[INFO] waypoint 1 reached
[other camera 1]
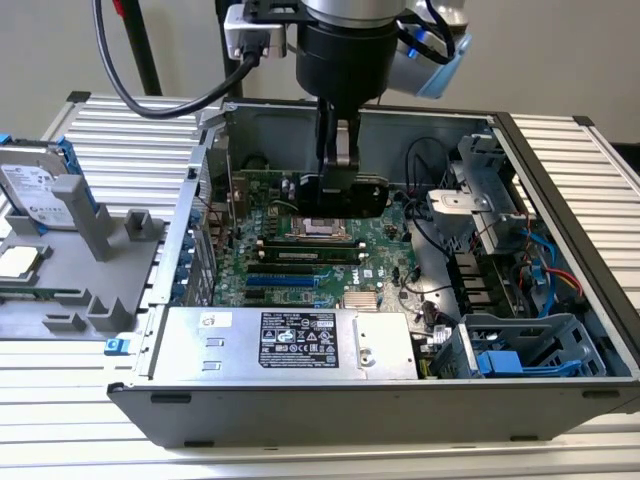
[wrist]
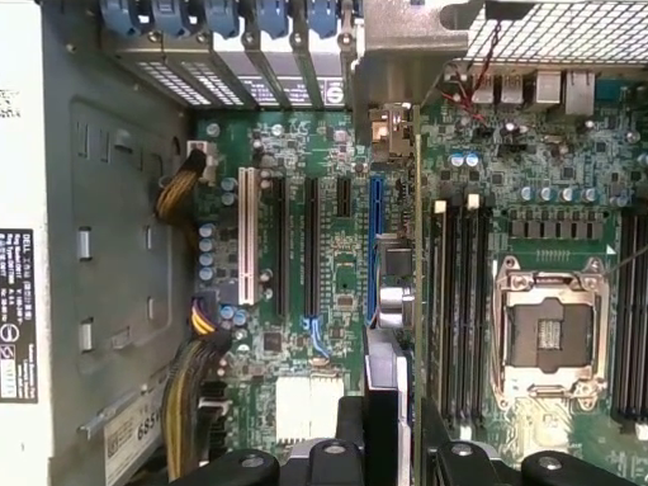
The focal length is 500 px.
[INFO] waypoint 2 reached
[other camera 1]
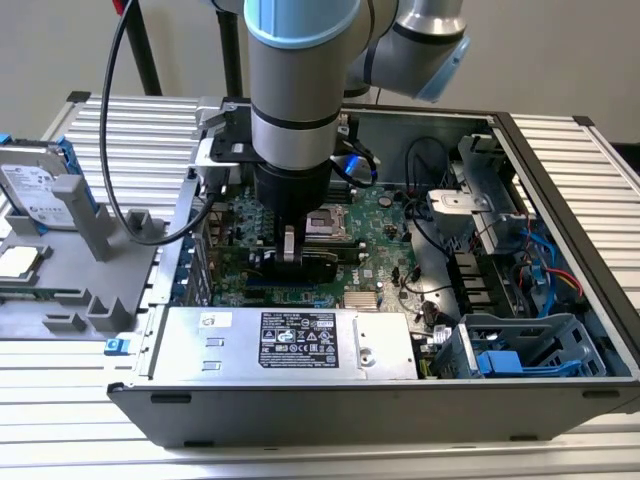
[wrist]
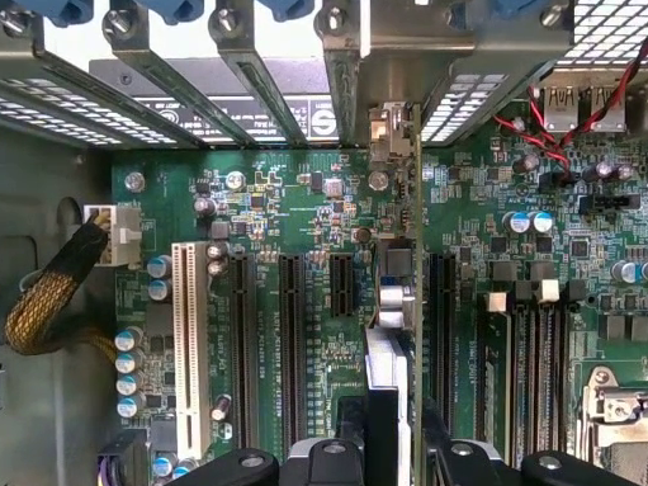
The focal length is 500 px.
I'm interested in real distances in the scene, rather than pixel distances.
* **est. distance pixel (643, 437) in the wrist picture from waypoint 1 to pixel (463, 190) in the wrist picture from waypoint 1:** 19 centimeters
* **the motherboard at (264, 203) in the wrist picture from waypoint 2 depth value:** 21 centimeters
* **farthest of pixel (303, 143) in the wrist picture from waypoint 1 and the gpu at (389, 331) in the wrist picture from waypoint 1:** pixel (303, 143) in the wrist picture from waypoint 1
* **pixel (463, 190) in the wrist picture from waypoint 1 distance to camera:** 31 centimeters
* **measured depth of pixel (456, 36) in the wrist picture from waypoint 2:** 9 centimeters
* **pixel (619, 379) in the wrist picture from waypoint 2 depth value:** 20 centimeters
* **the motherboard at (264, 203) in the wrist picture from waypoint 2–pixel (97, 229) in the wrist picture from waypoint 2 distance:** 6 centimeters
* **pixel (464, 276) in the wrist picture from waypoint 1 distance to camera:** 32 centimeters
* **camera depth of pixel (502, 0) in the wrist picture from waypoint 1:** 17 centimeters
